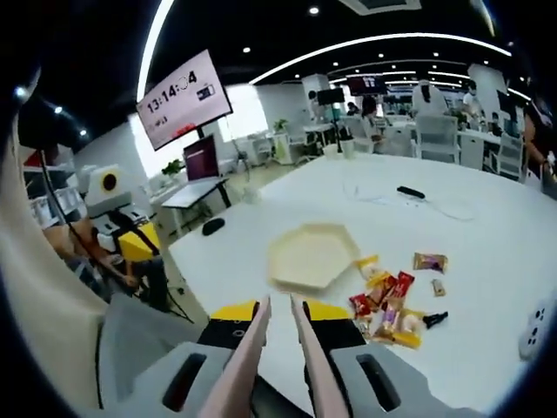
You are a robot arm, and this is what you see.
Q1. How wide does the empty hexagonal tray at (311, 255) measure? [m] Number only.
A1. 0.223

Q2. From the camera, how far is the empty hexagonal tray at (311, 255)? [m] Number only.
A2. 0.428

